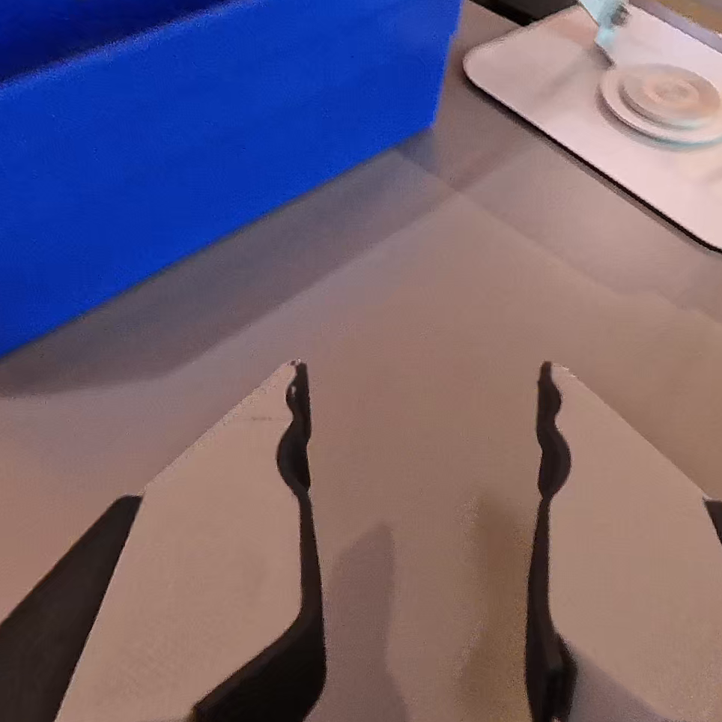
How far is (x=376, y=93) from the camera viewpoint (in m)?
0.317

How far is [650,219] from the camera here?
322 mm

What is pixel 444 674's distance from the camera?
0.620 feet

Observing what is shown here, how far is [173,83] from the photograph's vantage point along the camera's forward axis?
0.776ft

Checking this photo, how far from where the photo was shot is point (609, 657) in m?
0.063

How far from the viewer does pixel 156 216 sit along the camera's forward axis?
0.902 ft

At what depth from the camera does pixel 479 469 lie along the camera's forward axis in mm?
235

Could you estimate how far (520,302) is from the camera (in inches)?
11.29

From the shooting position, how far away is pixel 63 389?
262 millimetres

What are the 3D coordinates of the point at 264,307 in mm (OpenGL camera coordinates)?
(-41, 22, -288)

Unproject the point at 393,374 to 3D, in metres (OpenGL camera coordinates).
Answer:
(0.016, -0.007, -0.264)
